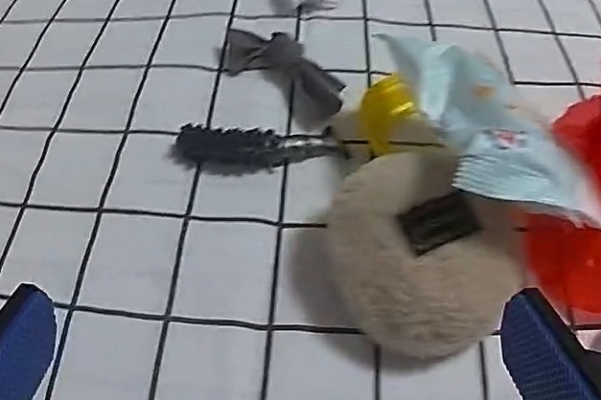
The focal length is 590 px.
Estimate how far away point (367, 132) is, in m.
0.253
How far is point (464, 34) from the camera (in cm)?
32.2
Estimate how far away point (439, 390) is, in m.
0.184
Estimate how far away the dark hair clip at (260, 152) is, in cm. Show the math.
Actual size ≈ 6.8 cm
Opposite edges: (171, 146), (324, 157)
Apparent size = √((324 − 171)² + (157 − 146)²) = 153 px
Depth = focal length × actual size ÷ apparent size = 590 × 6.8 ÷ 153 = 26.2 cm
